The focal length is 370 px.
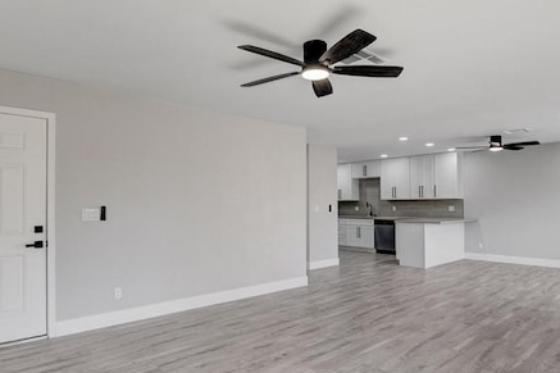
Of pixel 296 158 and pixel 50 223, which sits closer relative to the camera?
pixel 50 223

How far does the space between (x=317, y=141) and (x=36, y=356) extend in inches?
229

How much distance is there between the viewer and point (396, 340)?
352cm

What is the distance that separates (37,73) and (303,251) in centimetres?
423

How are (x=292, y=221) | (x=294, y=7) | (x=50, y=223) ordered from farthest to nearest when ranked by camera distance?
(x=292, y=221) → (x=50, y=223) → (x=294, y=7)

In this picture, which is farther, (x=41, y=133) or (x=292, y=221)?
(x=292, y=221)

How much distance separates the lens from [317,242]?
7.74m

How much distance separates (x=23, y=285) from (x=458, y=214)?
892 cm

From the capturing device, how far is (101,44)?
3.05 meters

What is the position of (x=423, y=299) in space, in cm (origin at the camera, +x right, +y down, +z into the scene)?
(199, 157, 506)

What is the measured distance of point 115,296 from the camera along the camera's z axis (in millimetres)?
4077

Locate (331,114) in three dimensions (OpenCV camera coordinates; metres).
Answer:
(0.72, -0.99, 5.31)

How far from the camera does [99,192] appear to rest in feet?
13.2

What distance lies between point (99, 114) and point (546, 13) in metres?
4.07

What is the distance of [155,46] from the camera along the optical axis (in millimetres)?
3103

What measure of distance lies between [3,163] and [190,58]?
2.04m

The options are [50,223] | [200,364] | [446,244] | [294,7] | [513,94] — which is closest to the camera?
[294,7]

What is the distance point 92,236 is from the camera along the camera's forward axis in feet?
13.0

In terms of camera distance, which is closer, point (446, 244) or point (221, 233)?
point (221, 233)

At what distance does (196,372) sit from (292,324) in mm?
1397

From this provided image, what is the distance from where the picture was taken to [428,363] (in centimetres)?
299

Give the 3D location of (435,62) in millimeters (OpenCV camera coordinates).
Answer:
(1390, -1102, 3406)

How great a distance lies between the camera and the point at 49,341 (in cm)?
355
